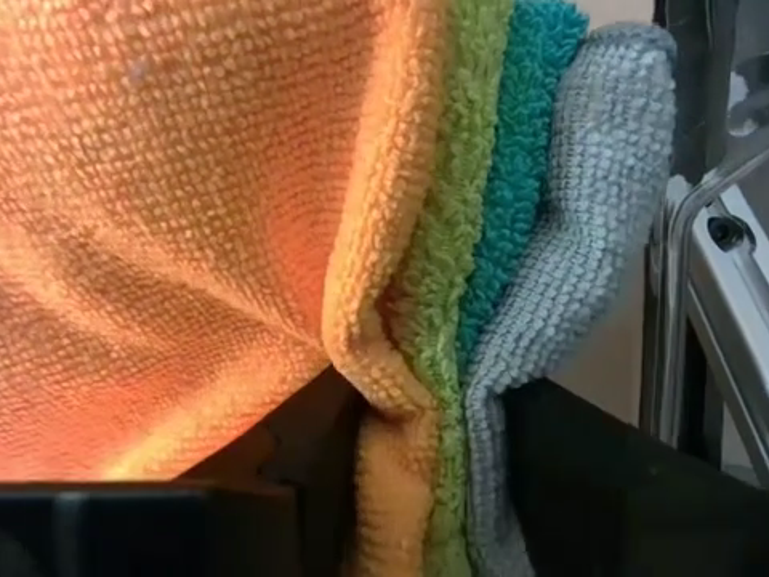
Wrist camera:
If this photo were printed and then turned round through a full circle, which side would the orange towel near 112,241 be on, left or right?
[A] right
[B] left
[B] left
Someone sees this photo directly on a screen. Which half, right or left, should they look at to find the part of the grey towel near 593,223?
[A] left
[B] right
[B] right
